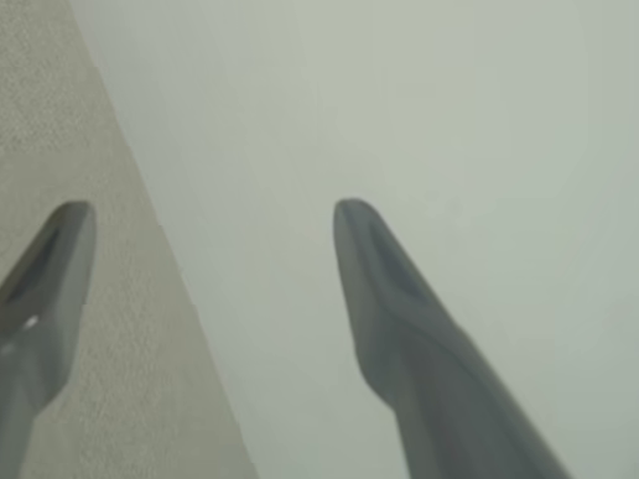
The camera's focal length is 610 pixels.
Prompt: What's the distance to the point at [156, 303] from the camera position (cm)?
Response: 39.3 centimetres

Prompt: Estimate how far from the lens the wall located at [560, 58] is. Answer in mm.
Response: 614 millimetres

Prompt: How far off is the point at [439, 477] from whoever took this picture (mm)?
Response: 70 millimetres

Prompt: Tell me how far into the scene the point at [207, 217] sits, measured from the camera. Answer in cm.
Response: 67.7 centimetres

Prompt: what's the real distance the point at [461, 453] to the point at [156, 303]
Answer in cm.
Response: 34.6 centimetres

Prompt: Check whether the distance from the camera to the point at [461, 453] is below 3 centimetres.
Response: Nope

